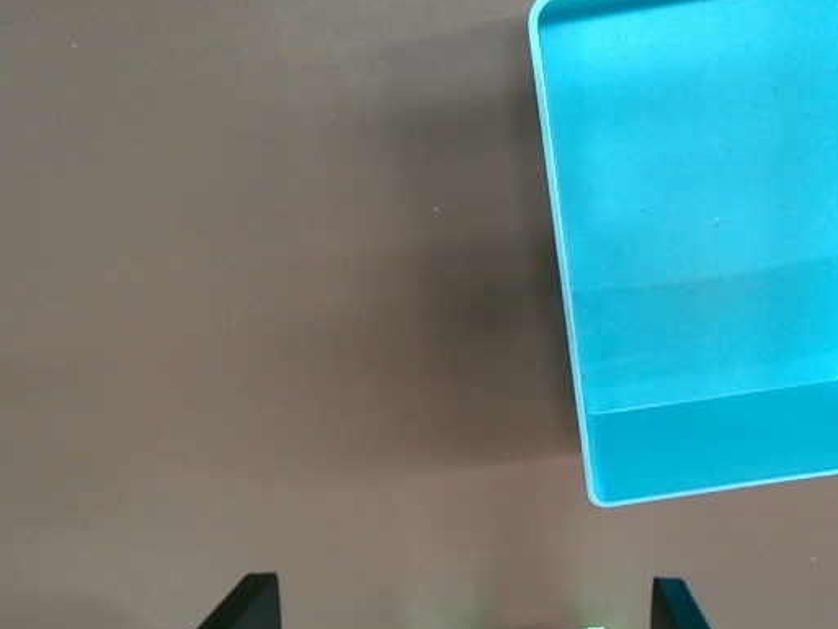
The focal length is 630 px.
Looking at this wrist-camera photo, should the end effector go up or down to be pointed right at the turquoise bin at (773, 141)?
up
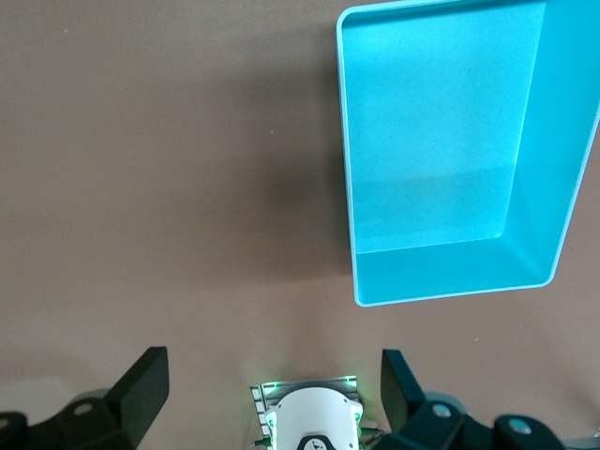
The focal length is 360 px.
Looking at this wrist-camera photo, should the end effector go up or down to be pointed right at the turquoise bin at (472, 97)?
up
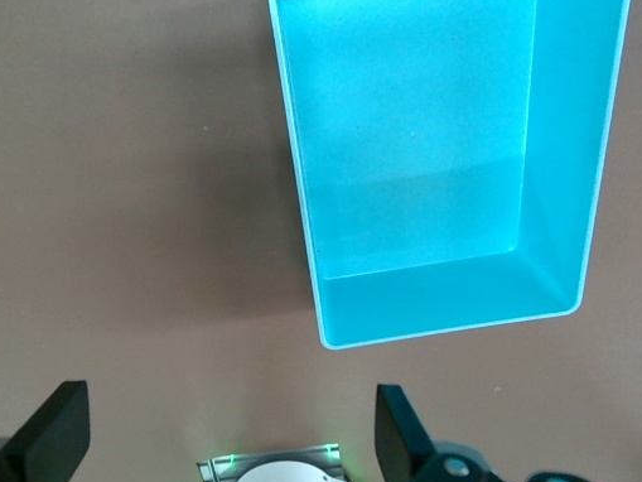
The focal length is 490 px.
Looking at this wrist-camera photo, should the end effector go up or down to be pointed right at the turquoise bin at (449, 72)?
up
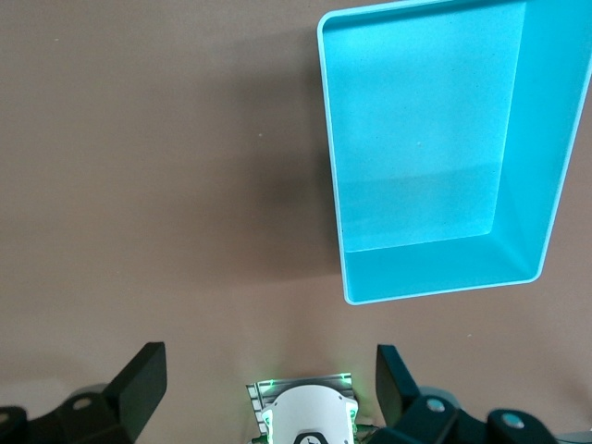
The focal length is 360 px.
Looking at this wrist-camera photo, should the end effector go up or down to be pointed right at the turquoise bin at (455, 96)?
up
